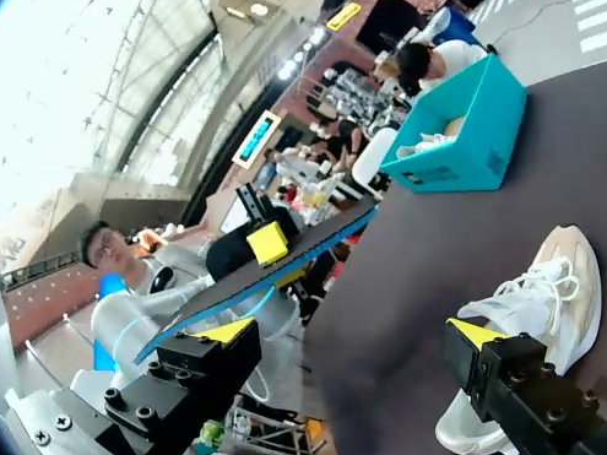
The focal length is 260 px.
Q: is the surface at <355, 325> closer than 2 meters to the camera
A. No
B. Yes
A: B.
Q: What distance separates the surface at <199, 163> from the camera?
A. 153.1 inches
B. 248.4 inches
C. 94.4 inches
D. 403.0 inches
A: B.
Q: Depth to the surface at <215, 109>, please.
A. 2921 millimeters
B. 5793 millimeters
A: B.
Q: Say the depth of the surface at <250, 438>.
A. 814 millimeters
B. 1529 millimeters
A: B.
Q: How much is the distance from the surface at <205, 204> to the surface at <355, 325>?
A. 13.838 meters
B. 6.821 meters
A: B.
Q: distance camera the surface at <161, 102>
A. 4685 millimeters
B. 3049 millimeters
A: A.
